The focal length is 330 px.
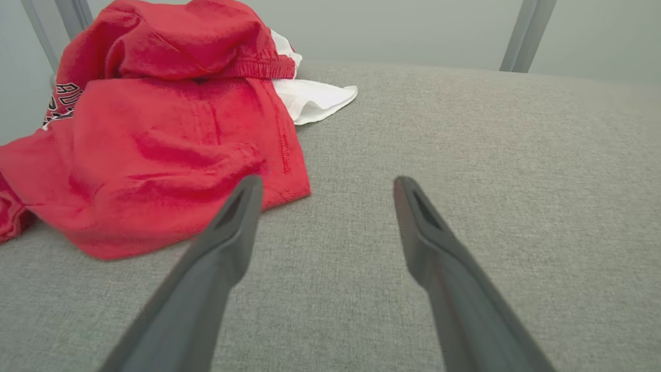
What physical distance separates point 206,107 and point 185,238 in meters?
0.125

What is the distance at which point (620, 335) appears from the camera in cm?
17.4

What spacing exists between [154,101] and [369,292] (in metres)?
0.219

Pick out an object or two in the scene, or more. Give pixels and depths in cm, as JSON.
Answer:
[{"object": "garment", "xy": [172, 139], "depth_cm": 22.5}]

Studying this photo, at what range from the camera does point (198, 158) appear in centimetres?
22.1

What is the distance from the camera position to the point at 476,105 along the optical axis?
1.099 ft

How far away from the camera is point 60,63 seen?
0.896 ft

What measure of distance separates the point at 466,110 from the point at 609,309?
20.5cm

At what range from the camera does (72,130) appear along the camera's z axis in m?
0.226

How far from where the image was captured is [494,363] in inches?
2.30

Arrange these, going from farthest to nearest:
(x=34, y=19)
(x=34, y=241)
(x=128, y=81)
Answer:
1. (x=34, y=19)
2. (x=128, y=81)
3. (x=34, y=241)

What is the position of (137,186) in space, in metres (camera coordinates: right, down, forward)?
(-0.116, 0.000, 0.192)

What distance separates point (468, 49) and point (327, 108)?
0.556 meters

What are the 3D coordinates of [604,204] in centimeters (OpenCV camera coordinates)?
(19.5, 1.3, 23.4)

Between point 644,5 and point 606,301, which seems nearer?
point 606,301

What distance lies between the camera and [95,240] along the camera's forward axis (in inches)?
7.29

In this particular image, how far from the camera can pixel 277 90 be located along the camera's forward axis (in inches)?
12.26

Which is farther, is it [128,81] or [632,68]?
[632,68]
